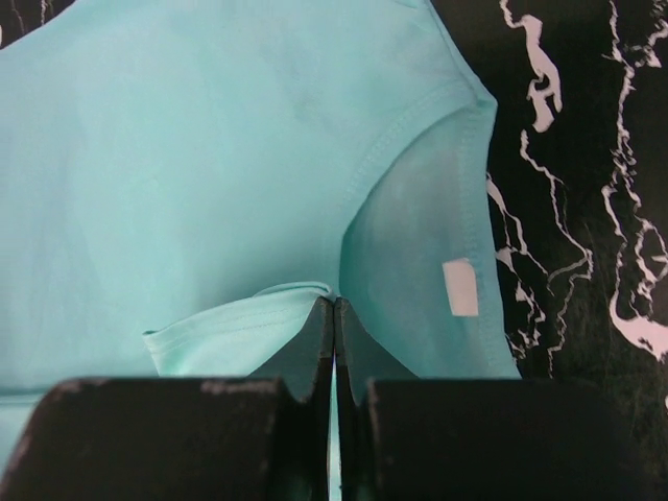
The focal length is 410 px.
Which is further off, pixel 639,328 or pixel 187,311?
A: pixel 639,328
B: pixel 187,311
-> B
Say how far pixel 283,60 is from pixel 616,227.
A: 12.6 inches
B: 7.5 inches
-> B
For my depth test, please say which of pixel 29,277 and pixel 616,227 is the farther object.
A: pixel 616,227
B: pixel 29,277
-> B
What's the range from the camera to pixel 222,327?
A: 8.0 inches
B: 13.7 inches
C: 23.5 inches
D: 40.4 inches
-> A
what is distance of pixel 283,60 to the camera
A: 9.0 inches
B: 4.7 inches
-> A
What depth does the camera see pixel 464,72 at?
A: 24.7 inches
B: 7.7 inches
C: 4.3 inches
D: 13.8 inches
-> B
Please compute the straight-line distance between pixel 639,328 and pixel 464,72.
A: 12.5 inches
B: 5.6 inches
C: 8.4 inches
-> B
